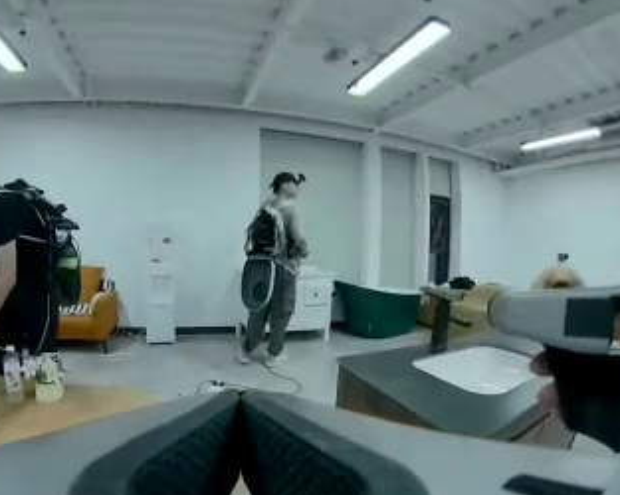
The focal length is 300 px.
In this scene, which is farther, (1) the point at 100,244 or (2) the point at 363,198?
(2) the point at 363,198

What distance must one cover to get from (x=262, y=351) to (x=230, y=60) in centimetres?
284.7

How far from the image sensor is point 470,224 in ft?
15.806

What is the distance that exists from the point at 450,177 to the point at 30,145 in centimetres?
590.6

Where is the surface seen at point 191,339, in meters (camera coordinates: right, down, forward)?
(-1.232, 0.999, 2.930)

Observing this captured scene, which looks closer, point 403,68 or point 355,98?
point 403,68

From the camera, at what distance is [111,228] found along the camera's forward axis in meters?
2.710

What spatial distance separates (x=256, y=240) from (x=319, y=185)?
1734 mm

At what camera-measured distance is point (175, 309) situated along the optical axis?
9.913 feet

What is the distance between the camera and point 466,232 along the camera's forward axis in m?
4.769

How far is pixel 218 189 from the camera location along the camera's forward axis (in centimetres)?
321.8

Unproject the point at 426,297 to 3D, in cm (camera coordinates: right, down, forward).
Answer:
(153.3, 64.7, 393.0)

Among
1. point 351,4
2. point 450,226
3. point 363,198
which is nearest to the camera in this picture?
point 351,4

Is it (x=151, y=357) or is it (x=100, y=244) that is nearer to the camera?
(x=151, y=357)

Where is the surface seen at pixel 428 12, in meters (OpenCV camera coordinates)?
(0.982, -1.737, 1.945)

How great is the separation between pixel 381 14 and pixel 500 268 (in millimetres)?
4709

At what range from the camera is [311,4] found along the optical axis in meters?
1.876

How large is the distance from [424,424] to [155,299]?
8.959 ft

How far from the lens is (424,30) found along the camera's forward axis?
1742 mm

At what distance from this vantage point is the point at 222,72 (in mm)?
2706

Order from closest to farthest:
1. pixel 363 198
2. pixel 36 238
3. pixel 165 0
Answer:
pixel 36 238 → pixel 165 0 → pixel 363 198

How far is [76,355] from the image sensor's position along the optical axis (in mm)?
2023

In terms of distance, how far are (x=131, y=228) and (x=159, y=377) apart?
1.659 metres
